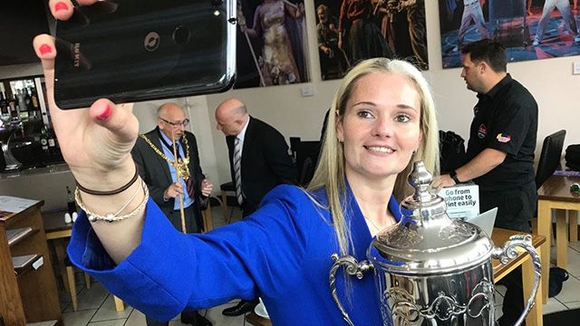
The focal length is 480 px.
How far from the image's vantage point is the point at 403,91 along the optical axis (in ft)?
3.40

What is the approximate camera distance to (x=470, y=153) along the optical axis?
2871mm

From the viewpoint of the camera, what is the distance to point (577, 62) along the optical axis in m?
3.60

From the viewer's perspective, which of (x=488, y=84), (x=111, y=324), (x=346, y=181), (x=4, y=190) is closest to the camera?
(x=346, y=181)

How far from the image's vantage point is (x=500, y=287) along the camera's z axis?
3.25 metres

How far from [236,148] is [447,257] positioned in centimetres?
251

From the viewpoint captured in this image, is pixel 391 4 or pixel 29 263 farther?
pixel 391 4

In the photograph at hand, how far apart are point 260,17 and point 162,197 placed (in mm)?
3182

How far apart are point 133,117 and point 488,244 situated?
2.01ft

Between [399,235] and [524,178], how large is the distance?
7.05 ft

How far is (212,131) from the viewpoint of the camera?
6125 mm

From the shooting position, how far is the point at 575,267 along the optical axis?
11.2ft

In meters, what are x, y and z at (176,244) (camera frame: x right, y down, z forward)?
(-0.18, 0.13, 0.74)

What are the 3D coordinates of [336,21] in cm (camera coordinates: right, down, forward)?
(46, -141, 475)

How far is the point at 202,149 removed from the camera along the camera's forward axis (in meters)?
6.14

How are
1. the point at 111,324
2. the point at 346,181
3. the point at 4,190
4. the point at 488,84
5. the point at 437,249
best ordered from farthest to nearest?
1. the point at 4,190
2. the point at 111,324
3. the point at 488,84
4. the point at 346,181
5. the point at 437,249

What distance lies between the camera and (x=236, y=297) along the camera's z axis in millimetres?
883

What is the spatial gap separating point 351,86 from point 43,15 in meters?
5.09

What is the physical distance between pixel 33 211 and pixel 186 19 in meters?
3.02

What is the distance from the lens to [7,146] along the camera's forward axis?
480 cm

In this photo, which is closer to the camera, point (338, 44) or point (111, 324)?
point (111, 324)

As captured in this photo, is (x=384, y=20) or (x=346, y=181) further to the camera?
(x=384, y=20)

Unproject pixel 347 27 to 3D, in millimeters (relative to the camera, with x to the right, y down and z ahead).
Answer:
(564, -1328, 4688)
